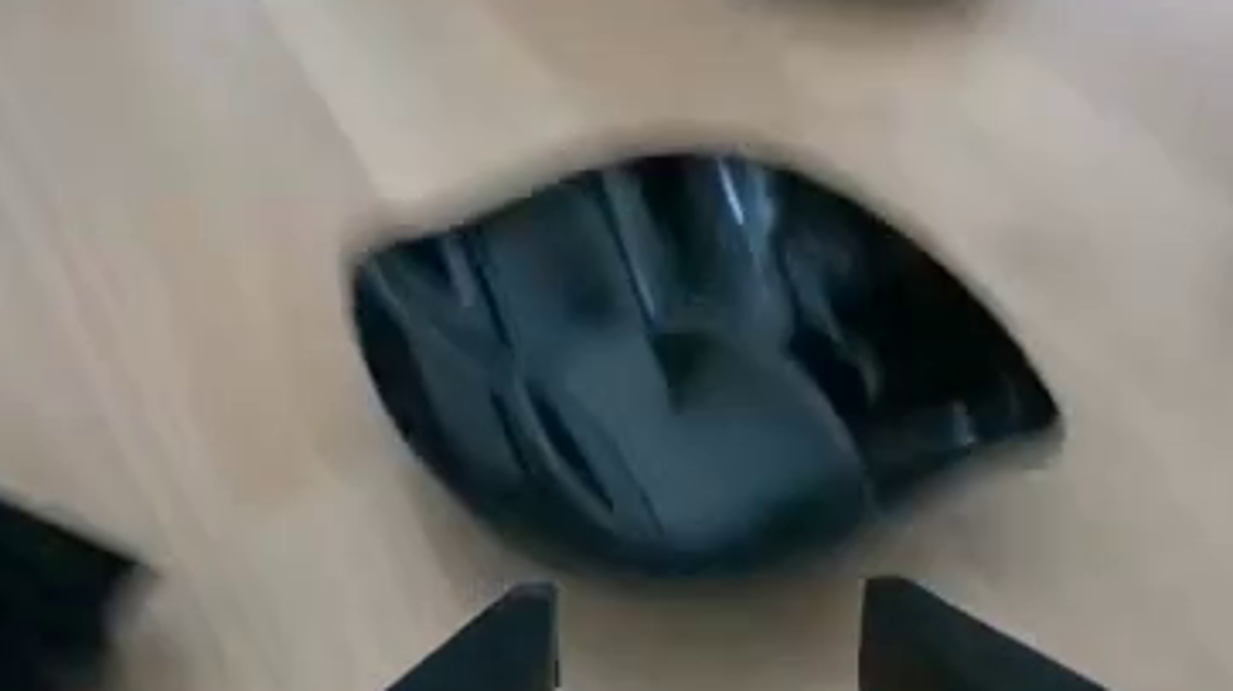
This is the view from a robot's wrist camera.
the black mini plate at (x=689, y=365) - width (cm): 8.3
the black mini plate at (x=689, y=365) z-depth (cm): 16.0
